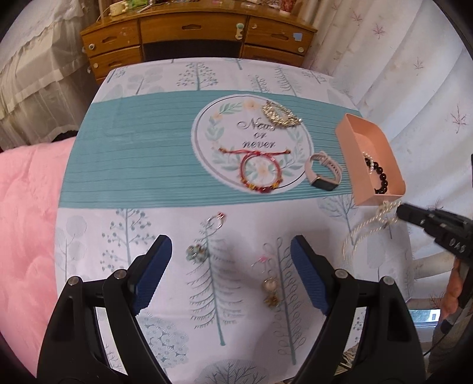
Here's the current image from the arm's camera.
Operator: Give the 3D distance separating the pink box seen at (349,148) and the dangling earring seen at (270,284). In cm, please. A rough figure will do.
Robot: roughly 26 centimeters
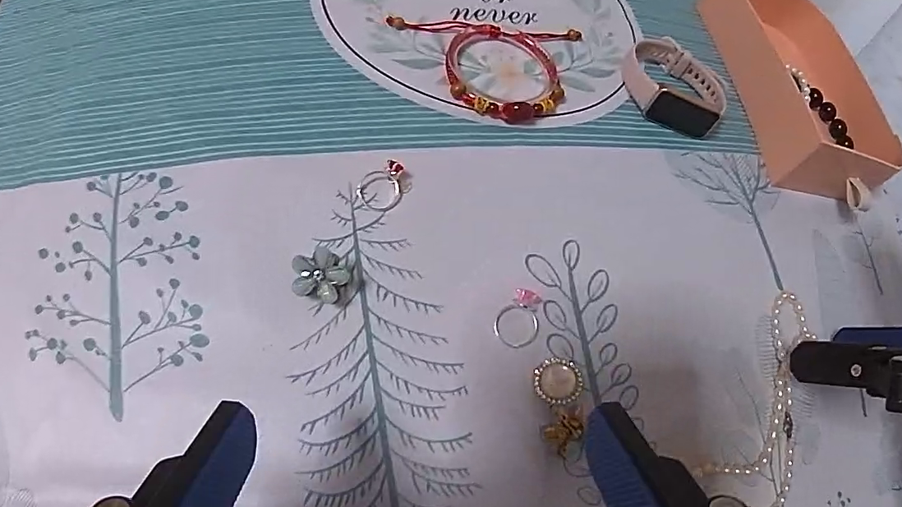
Operator: Give the 3D distance separating the flower brooch seen at (320,274) and the pearl earring seen at (559,396). In cm, please. A rough figure will do.
Robot: roughly 10 centimeters
